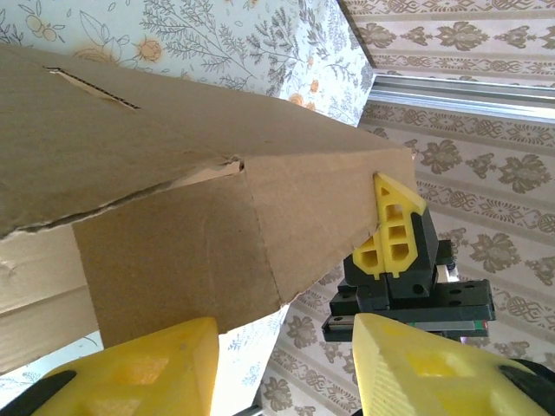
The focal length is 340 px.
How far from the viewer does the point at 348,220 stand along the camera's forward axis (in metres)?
0.16

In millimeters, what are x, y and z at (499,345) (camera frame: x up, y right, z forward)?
(-214, 342, 521)

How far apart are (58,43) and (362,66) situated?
0.51 meters

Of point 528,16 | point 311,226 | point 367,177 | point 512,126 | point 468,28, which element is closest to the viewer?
point 311,226

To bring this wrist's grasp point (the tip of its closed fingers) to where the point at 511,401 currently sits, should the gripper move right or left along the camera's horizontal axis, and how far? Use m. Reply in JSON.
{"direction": "right", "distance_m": 0.035}

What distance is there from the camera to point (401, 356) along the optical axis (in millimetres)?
68

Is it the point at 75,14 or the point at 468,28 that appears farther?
the point at 468,28

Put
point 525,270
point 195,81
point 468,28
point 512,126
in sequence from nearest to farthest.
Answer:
point 195,81, point 468,28, point 525,270, point 512,126

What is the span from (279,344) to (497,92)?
0.64 meters

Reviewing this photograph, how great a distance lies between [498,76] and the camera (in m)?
0.56

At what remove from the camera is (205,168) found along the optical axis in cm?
9.2

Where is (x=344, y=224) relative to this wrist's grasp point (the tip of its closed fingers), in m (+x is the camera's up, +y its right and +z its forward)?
(0.027, 0.028, 0.066)

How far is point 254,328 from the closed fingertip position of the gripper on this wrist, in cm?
52.8

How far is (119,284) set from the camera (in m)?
0.09

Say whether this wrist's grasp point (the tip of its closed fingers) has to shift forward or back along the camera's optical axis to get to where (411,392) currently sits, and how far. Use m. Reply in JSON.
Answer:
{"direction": "back", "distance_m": 0.037}

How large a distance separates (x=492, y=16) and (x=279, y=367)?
0.71 meters

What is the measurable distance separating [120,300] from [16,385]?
305mm

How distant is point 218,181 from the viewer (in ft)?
0.32

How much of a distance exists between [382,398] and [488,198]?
2.007ft

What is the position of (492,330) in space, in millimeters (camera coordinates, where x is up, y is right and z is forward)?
(-194, 337, 530)

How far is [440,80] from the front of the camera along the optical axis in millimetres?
629

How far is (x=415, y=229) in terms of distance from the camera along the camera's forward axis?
0.642ft

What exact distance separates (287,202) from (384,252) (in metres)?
0.10

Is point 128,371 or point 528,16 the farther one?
point 528,16

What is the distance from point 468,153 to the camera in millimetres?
609

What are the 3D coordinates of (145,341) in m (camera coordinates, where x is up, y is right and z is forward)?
(-0.030, -0.030, 0.076)

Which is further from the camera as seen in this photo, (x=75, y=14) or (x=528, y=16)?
(x=528, y=16)
